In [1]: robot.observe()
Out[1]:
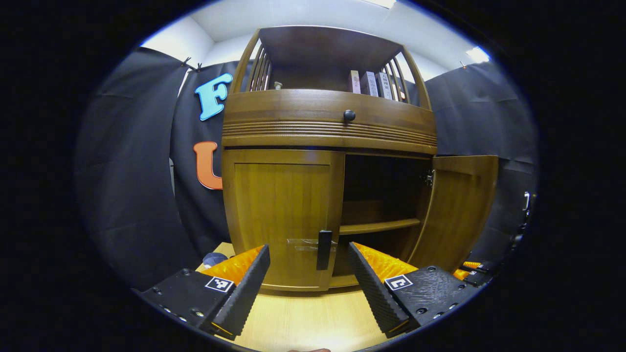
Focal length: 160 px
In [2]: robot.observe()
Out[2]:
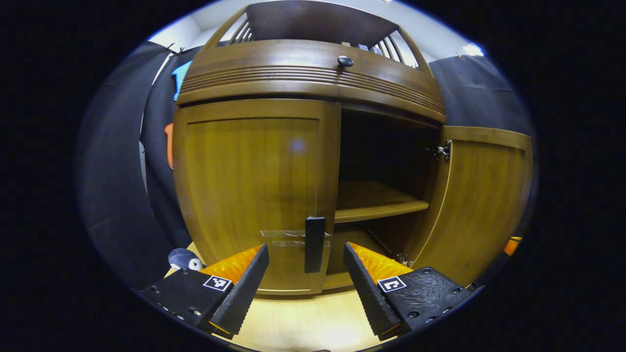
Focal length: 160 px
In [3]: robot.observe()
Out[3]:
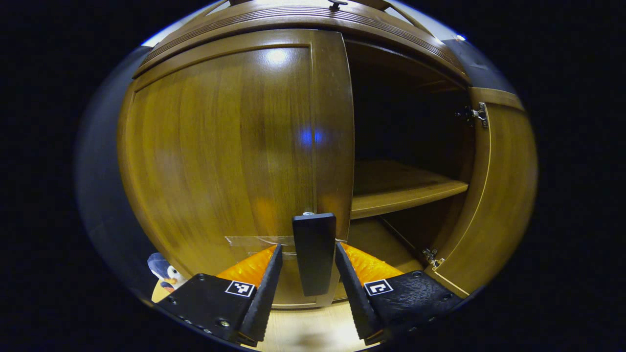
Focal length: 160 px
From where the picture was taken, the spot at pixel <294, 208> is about 13.2 centimeters away.
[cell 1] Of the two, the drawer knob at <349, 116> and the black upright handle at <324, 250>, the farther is the black upright handle.
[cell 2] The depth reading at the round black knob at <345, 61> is 17.3 centimeters.
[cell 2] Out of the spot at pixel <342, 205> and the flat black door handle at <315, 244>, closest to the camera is the flat black door handle at <315, 244>.
